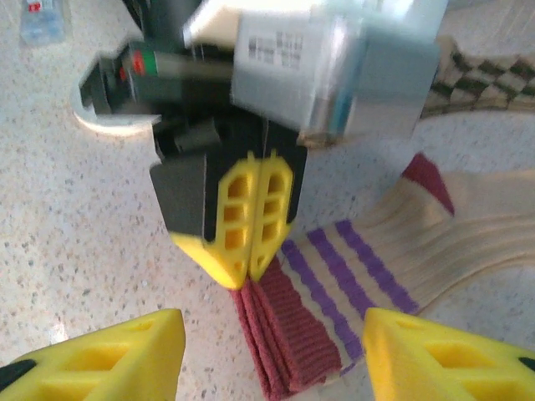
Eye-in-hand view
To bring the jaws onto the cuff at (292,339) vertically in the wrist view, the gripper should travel 2.2 in down.
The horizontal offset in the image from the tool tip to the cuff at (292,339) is 0.4 in to the right.
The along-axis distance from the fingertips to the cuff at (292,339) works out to 1.7 in.
